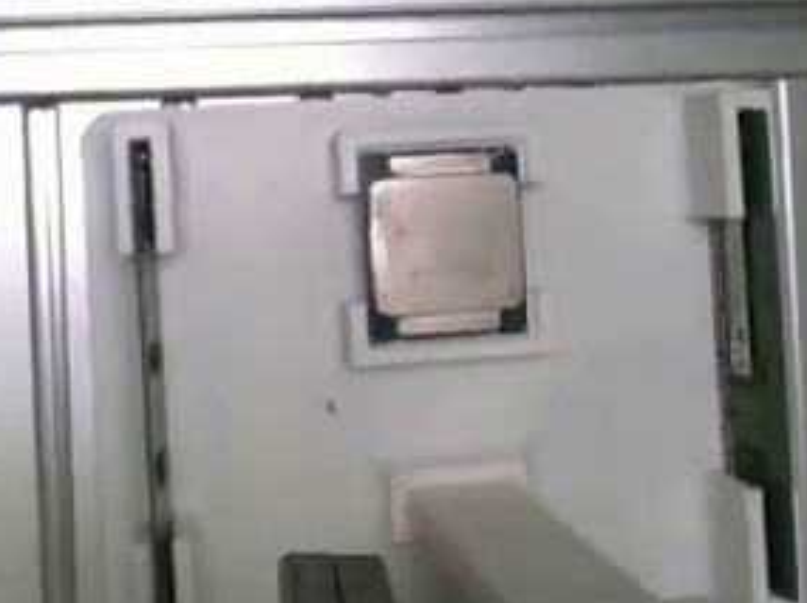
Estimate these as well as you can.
depth of the square silver-capped processor = 12.1 inches
object width the square silver-capped processor = 1.7 inches
